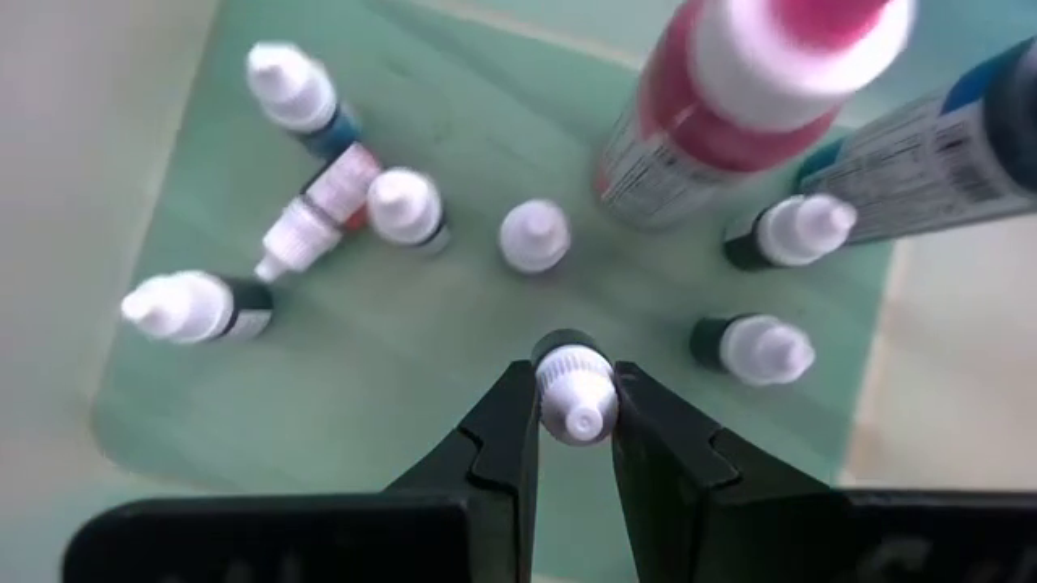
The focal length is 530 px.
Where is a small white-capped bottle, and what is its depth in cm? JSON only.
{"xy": [188, 306], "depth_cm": 12.8}
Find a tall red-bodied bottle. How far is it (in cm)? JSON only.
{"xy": [757, 67], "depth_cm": 7.8}
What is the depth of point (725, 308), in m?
0.173
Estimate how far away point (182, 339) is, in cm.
13.2
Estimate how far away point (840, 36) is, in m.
0.073
